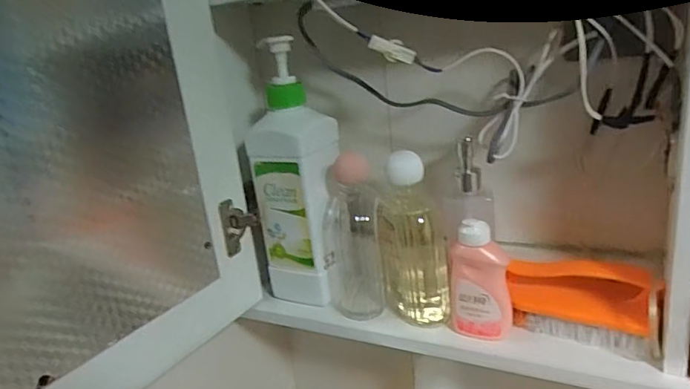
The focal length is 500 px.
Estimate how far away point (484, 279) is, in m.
0.445
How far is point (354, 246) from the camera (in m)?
0.506
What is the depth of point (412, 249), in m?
0.468
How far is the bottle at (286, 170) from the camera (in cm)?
54.9
